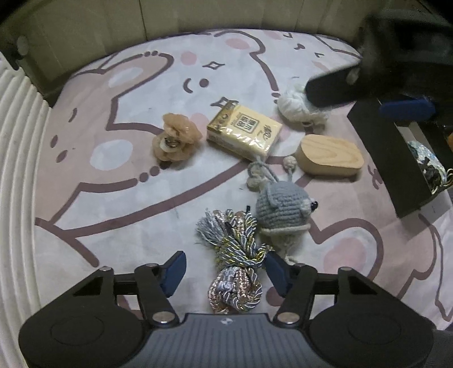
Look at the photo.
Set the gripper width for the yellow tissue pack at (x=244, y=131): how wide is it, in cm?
6.9 centimeters
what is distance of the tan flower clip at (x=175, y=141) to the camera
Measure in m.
0.204 meters
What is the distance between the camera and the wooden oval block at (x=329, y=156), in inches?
8.6 inches
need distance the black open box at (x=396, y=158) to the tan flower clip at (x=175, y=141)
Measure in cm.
27.1 centimeters
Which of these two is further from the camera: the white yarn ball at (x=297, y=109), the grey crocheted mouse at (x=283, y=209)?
The white yarn ball
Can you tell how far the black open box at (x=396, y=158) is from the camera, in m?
0.208 meters
